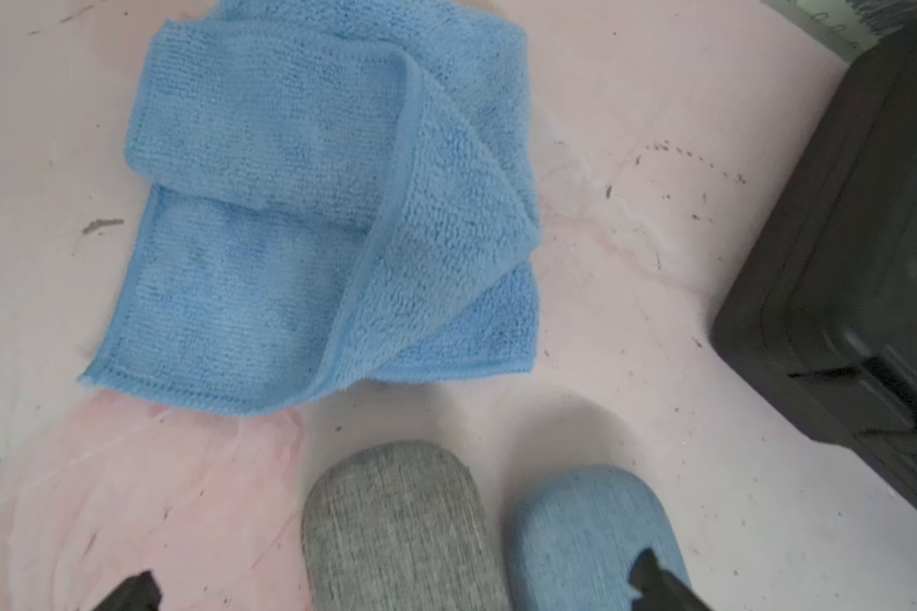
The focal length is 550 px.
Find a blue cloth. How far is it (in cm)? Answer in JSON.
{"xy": [329, 131], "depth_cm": 18.3}
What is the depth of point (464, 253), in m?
0.17
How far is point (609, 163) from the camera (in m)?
0.25
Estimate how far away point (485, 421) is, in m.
0.22
